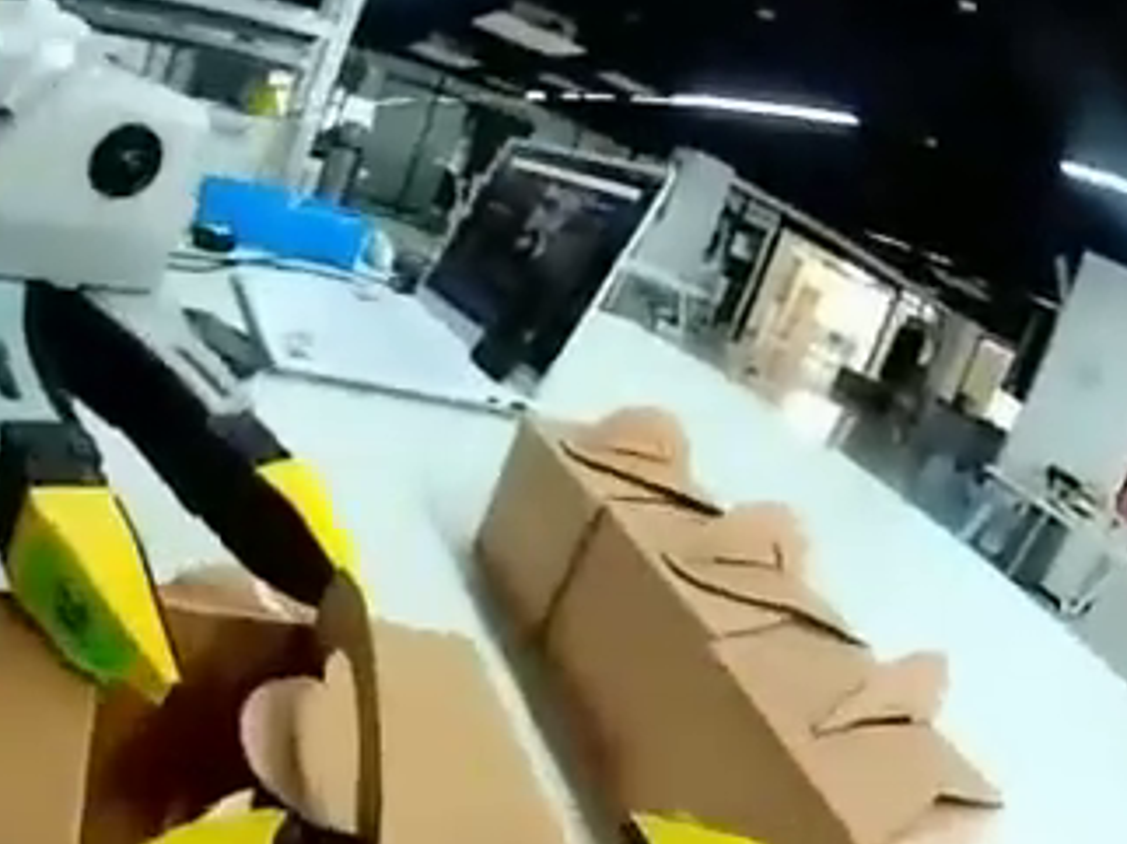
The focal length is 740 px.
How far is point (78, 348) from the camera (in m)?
0.20
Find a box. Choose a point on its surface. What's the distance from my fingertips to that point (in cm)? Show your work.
Where the fingertips would meet: at (523, 779), depth: about 12.8 cm
Box: at (628, 457), depth: about 36.6 cm
Ahead = object depth - fingertip depth = 36.6 - 12.8 = 23.8 cm
Right of the fingertips: about 7.3 cm
Down from the fingertips: about -6.6 cm
Straight-line distance = sqrt(ahead^2 + right^2 + down^2) = sqrt(23.8^2 + 7.3^2 + (-6.6)^2) = 25.8 cm
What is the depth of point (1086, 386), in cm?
331.4
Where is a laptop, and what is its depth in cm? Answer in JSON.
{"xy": [551, 225], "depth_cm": 72.6}
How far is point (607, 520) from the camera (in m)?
0.32
